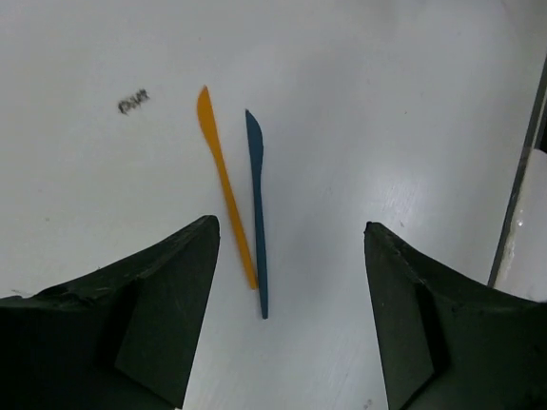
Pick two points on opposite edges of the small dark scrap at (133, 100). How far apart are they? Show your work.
Actual size ≈ 2.9 cm
Edges: (119, 110), (146, 91)
Apparent size = sqrt((146 - 119)^2 + (110 - 91)^2) = 33 px
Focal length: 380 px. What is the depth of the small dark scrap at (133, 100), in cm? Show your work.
Distance from the camera = focal length * actual size / apparent size = 380 * 2.9 / 33 = 33.4 cm
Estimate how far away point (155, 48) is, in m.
0.343
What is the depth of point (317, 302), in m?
0.332
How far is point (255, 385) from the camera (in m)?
0.306
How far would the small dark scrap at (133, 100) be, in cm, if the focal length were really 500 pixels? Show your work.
Distance from the camera = focal length * actual size / apparent size = 500 * 2.9 / 33 = 43.9 cm
